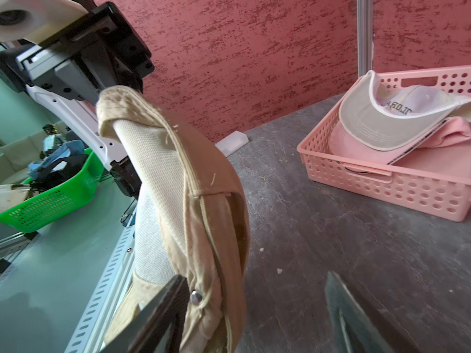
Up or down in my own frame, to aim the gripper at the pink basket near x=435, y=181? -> Down
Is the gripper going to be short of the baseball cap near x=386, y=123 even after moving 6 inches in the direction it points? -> Yes
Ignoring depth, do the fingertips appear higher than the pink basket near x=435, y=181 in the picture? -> No
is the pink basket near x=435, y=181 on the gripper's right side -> Yes
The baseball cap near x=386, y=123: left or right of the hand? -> Right
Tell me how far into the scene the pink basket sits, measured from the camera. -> 9.9 inches
